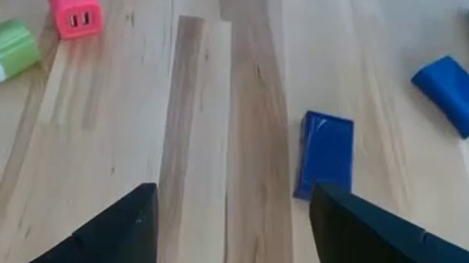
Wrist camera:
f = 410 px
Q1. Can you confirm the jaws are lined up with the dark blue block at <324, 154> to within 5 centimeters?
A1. Nope.

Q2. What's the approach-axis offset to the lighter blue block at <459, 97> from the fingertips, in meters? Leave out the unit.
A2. 0.20

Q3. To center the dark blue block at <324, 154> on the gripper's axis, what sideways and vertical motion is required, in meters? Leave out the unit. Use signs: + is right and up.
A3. [0.07, -0.06]

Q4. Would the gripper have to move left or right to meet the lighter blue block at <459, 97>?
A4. right

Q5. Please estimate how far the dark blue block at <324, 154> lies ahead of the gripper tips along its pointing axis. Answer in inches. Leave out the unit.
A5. 6

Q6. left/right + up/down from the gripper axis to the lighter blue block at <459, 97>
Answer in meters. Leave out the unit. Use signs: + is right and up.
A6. [0.18, -0.03]

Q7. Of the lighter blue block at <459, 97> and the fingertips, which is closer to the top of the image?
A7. The lighter blue block at <459, 97>.

